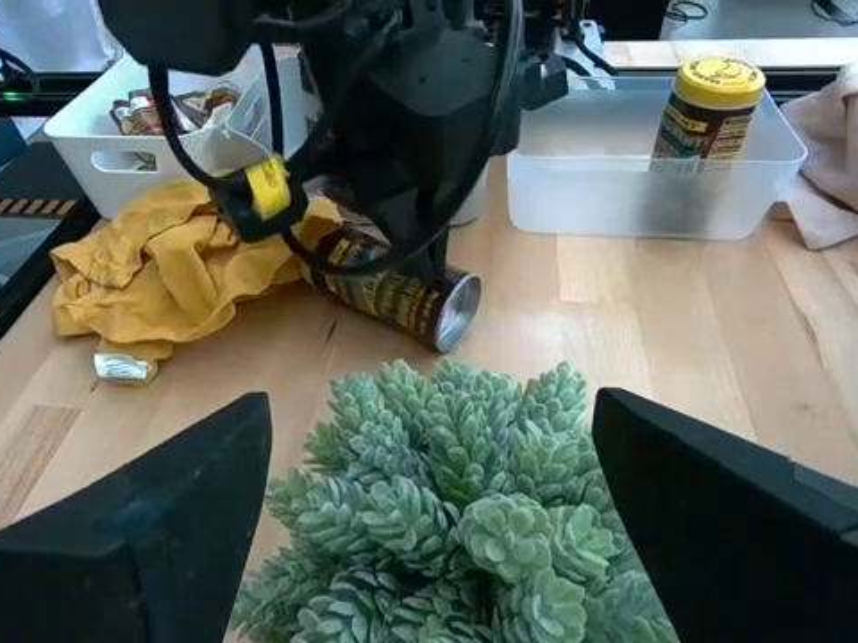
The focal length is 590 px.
To end up at the white bin seen at <587, 186>, should the green spiky plant ball be nudged left or right?
(A) left (B) right
(B) right
Looking at the image, are the gripper's fingertips to the left or to the right of the mustard-yellow cloth seen at <158, 274>?
(A) left (B) right
(B) right
With respect to the picture, does the mustard-yellow cloth seen at <158, 274> head down or up to reach the green spiky plant ball?
(A) down (B) up
(A) down
Camera-relative depth: does the green spiky plant ball move closer or farther to get to the mustard-yellow cloth seen at <158, 274>?
(A) farther (B) closer
(A) farther
Assuming the green spiky plant ball stays put, should the white bin seen at <587, 186> be carried down or up in the picture to reach it?
(A) down (B) up
(A) down
